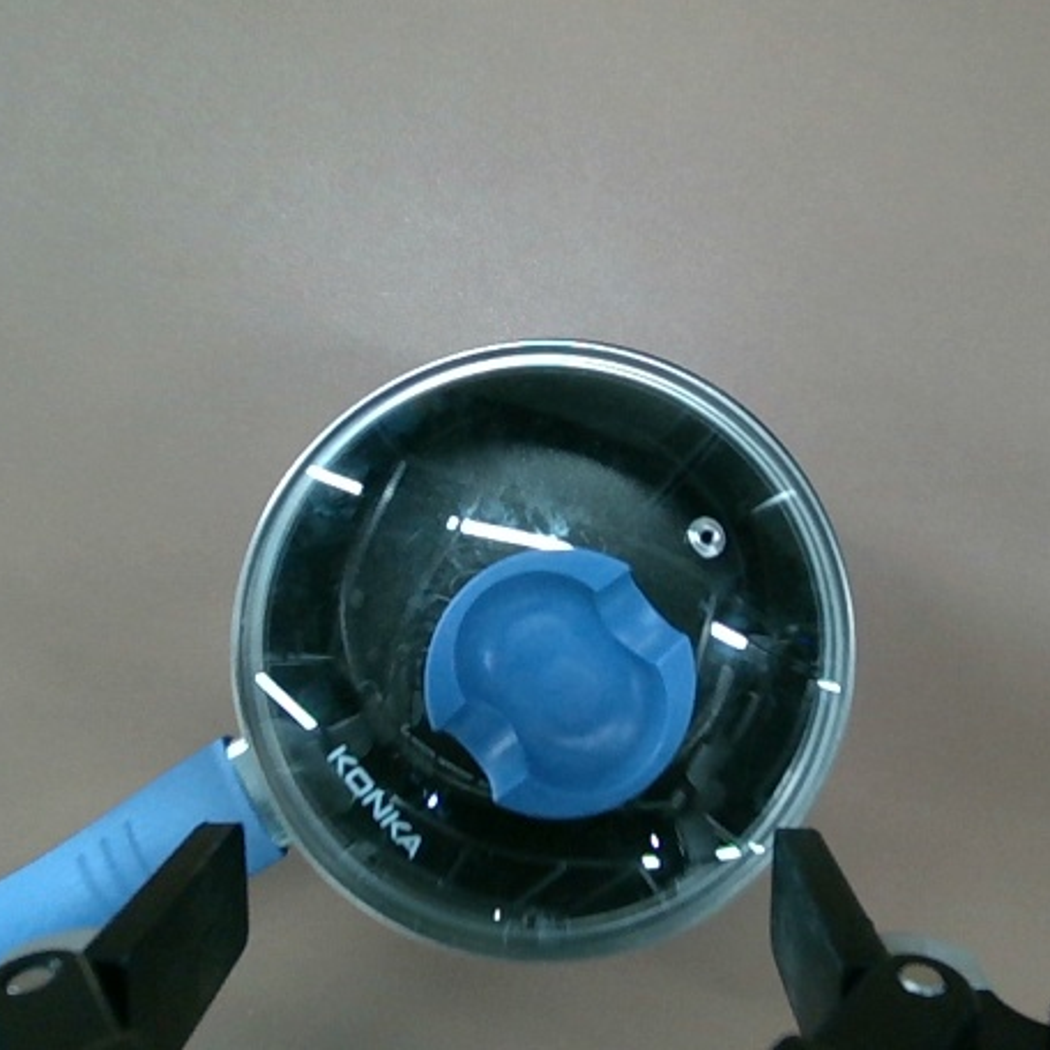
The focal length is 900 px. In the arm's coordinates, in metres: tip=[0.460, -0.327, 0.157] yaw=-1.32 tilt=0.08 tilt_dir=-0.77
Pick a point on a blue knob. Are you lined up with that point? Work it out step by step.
Blue knob: at (558, 682)
Going straight down, the gripper lands at: (512, 782)
Error right in the image ≈ 0.010 m
Error up in the image ≈ 0.020 m
Image right, in the arm's axes = (cos(yaw), sin(yaw)) = (cos(-1.32), sin(-1.32)) = (0.248, -0.969)
Image up, in the arm's axes = (-sin(yaw), cos(yaw)) = (0.969, 0.248)
Move = error right · image right + error up · image up = 0.010 · (0.248, -0.969) + 0.020 · (0.969, 0.248) = (0.022, -0.005) m
Target = tip + move = (0.460, -0.327) + (0.022, -0.005) = (0.482, -0.332) m
Distance to move = √(0.022² + (-0.005)²) = 0.023 m
Lined up (within 0.02 m)? 0.023 ≥ 0.02, so no
